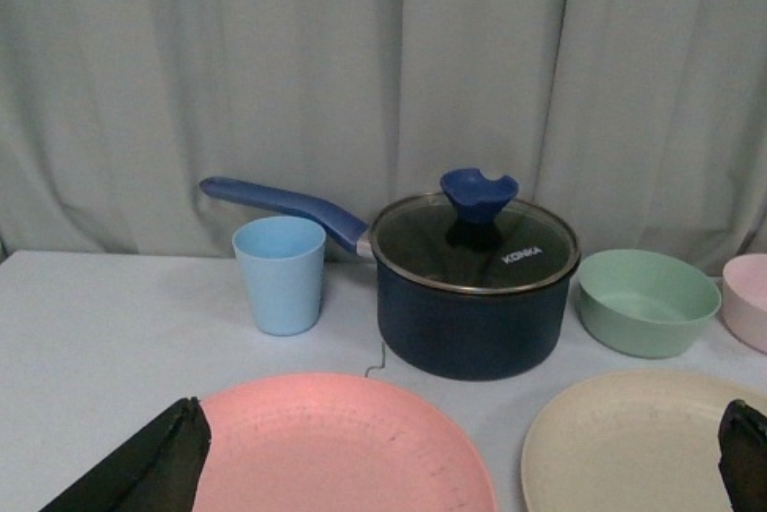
Query: How far is the cream plate at 622,482 displaced vertically from the end effector's aim, in the end effector frame? Reply in plain English.
Result: In the gripper's frame, the cream plate at 622,482 sits relative to its pointing line, up or down, at 25.2 cm down.
Query: In the direction the fingers point, how far is the cream plate at 622,482 ahead of the jaws? Reply in plain English.
Result: The cream plate at 622,482 lies ahead of the gripper tips, along the gripper axis, by 20.6 cm.
Query: In this wrist-cam shot, is the cream plate at 622,482 right of the fingers?
Result: yep
